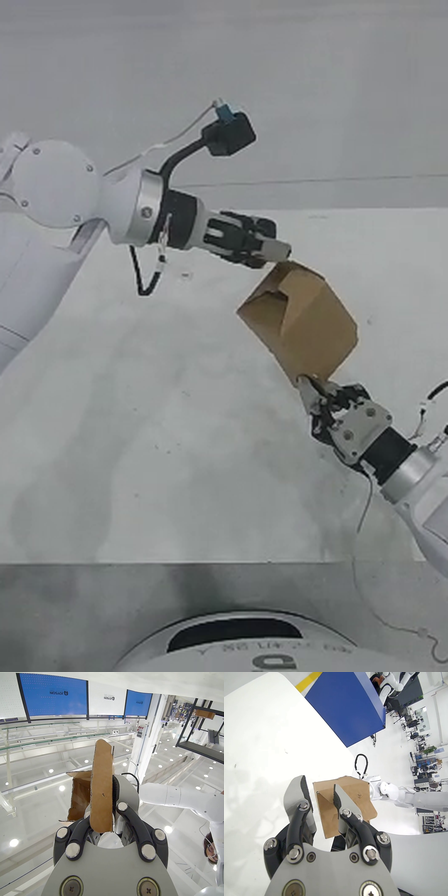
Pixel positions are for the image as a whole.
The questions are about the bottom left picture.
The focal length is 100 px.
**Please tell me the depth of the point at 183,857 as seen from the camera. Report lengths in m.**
~2.93 metres.

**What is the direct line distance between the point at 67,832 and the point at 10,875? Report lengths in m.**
~4.33 metres.

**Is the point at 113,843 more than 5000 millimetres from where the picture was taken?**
No.

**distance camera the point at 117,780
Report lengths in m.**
~0.10 metres.

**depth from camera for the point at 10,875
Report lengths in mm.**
~2523 millimetres.

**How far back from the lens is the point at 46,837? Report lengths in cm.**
~307 centimetres.

